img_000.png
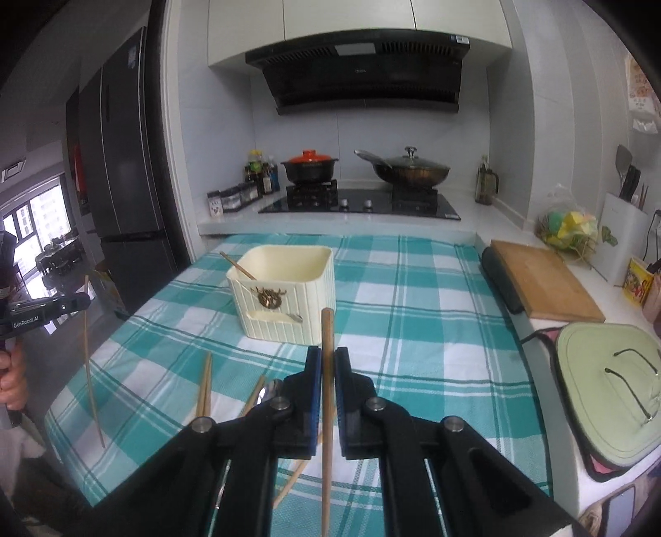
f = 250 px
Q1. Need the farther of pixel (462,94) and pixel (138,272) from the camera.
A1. pixel (138,272)

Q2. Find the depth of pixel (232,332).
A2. 46.0 cm

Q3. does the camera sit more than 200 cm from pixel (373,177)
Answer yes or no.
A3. no

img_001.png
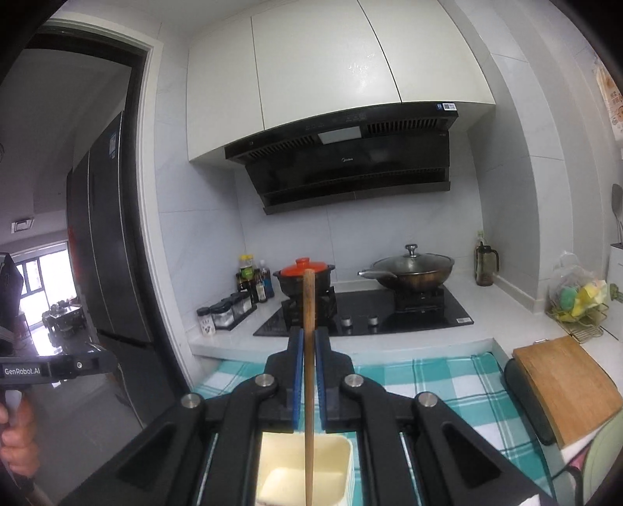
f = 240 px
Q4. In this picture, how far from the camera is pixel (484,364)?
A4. 47.9 cm

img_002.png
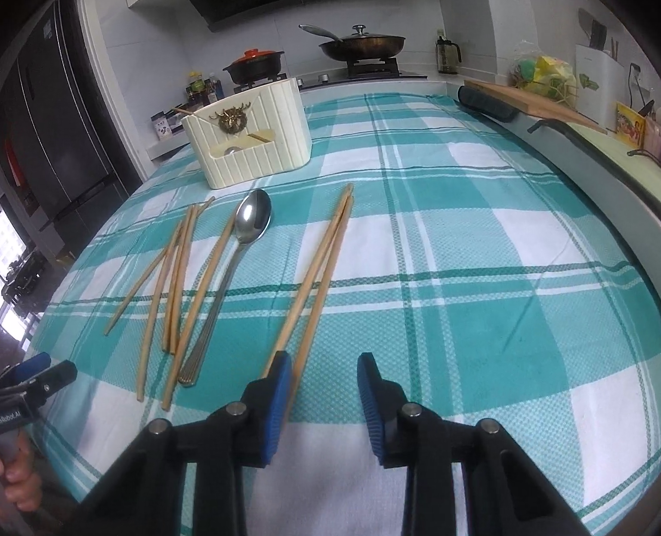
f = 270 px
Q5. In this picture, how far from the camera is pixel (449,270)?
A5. 17.7 cm

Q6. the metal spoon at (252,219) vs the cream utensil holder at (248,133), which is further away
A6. the cream utensil holder

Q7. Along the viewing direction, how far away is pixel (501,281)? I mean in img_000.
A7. 45.8 cm

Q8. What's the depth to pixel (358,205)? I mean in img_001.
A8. 111.1 cm

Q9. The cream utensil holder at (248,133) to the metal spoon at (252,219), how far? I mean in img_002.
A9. 14.8 cm

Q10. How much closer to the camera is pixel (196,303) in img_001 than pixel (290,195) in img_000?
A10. 13.7 cm

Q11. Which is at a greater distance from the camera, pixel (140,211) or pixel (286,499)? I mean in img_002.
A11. pixel (140,211)

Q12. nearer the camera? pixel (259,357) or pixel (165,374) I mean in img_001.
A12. pixel (259,357)

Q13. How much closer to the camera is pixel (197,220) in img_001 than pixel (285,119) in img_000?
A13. 20.6 cm

